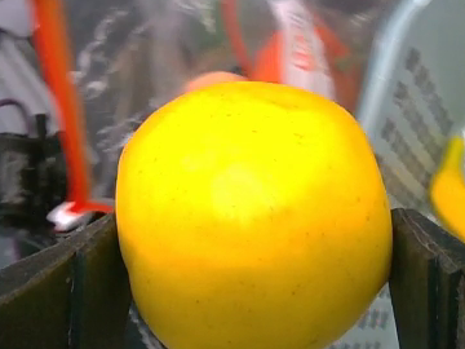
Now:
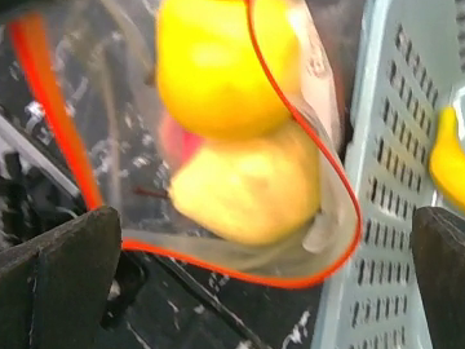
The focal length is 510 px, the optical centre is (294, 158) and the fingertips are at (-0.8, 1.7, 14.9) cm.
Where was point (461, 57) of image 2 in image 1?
out of view
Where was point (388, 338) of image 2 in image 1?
[359, 348]
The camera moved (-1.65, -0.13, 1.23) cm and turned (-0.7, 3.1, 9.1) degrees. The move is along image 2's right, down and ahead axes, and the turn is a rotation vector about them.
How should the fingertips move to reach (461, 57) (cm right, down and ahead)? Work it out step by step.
Same point in image 1: out of view, so can't triangulate
Depth ≈ 36.2 cm
Right of the camera = (x - centre x) * depth / focal length = (461 - 294) * 36.2 / 510 = 11.9 cm
Down from the camera = (y - centre y) * depth / focal length = (57 - 158) * 36.2 / 510 = -7.2 cm
From the fingertips = (right, down, depth) - fingertips = (11.9, -7.2, 36.2) - (-0.8, 1.7, 14.9) = (12.7, -8.9, 21.3) cm
Is that point where the fingertips would close? no
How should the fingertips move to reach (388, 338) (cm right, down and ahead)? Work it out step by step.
Same point in image 1: (359, 348)
Lens distortion: small
Corrected for the turn = (359, 348) rotated by (0.7, -3.1, -9.1) degrees = (359, 329)
Parallax in x = 359 - 388 = -29 px
Pixels from centre = 359 - 294 = 65 px
Depth = (focal length * move right - pixels from centre * move ahead) / parallax = (510 * (-1.65) - 65 * 1.23) / (-29) = (-841.5 - 79.95) / (-29) = -921.45 / (-29) = 31.8 cm
Right of the camera = (x - centre x) * depth / focal length = (388 - 294) * 31.8 / 510 = 5.9 cm
Down from the camera = (y - centre y) * depth / focal length = (338 - 158) * 31.8 / 510 = 11.2 cm
From the fingertips = (right, down, depth) - fingertips = (5.9, 11.2, 31.8) - (-0.8, 1.7, 14.9) = (6.7, 9.5, 16.9) cm
Is that point where the fingertips would close? no
